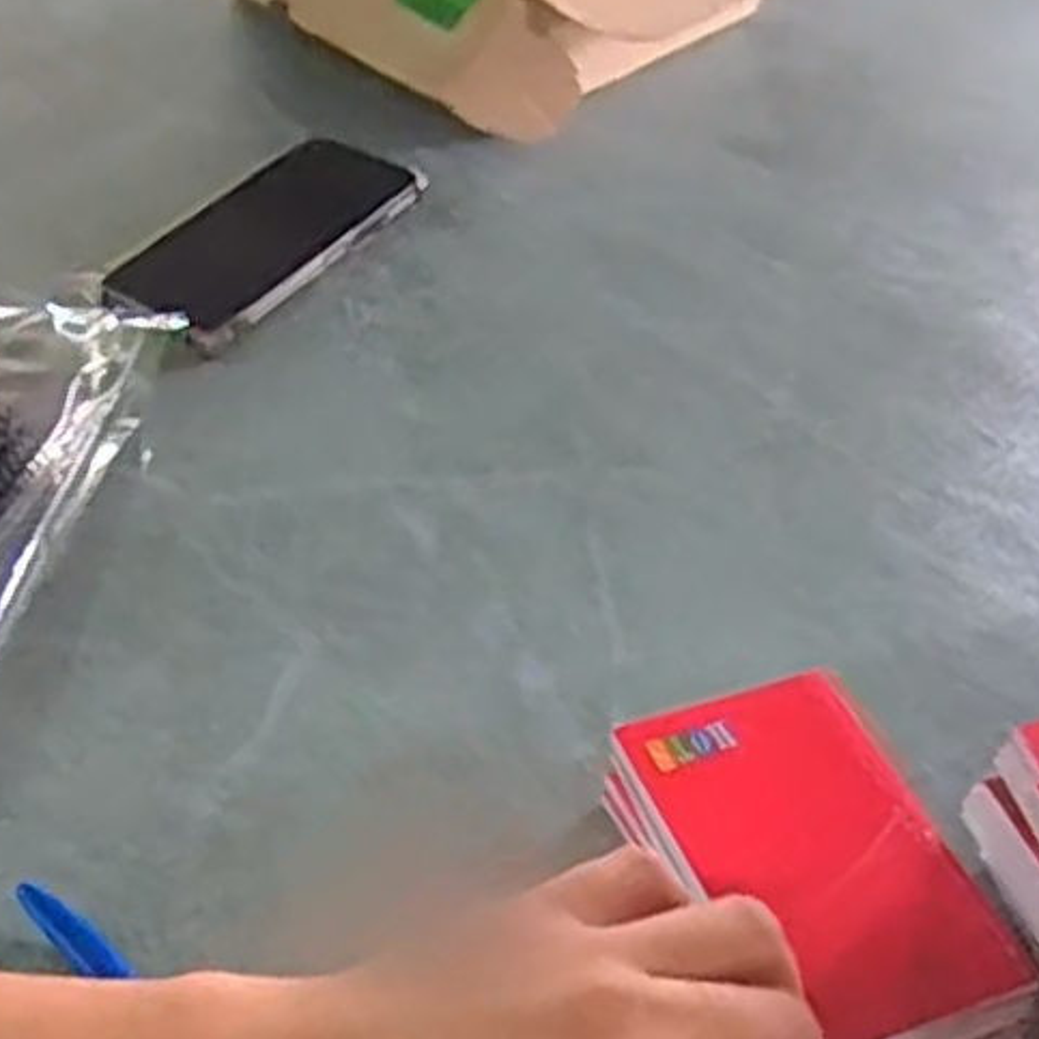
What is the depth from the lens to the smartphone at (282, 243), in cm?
69.0
